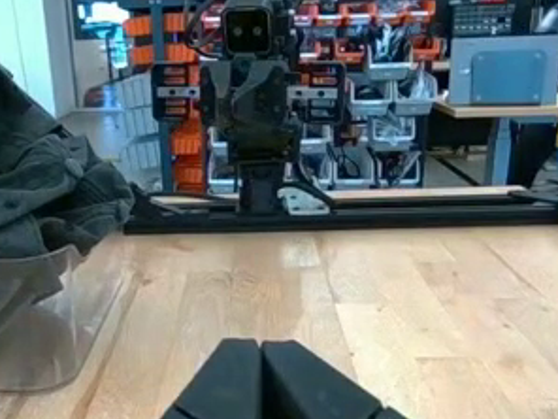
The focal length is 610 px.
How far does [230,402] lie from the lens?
75mm

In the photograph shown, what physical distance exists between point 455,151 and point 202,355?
274.9cm

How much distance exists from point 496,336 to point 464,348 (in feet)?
0.115

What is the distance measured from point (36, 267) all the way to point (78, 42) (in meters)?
3.750

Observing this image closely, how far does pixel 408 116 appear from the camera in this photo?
284.7 centimetres

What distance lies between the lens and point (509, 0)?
3.473 m

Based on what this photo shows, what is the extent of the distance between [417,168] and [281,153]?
2268 mm

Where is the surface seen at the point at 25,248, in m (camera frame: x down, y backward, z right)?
(0.025, -0.378, -0.164)

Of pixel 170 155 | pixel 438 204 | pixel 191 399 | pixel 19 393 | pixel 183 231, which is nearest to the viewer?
pixel 191 399

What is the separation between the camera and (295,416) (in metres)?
0.078

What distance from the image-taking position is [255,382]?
8.3cm

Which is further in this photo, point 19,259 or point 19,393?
point 19,393

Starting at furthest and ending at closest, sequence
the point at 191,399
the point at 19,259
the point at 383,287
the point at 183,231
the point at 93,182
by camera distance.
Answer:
the point at 183,231 > the point at 383,287 > the point at 93,182 > the point at 19,259 > the point at 191,399

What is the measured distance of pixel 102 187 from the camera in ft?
1.705

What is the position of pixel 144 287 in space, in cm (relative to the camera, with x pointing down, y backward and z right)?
(7.9, -60.5, -13.7)

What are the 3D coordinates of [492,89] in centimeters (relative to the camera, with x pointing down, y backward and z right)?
(-39.6, -218.5, 70.5)

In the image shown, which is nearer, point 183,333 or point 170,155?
point 183,333

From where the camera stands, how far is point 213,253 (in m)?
0.696

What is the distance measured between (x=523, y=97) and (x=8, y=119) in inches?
79.34

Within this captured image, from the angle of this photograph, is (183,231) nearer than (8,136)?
No

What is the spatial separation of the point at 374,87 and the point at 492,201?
2.129m

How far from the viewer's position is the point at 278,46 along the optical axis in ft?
2.003

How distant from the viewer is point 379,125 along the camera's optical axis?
2.884m
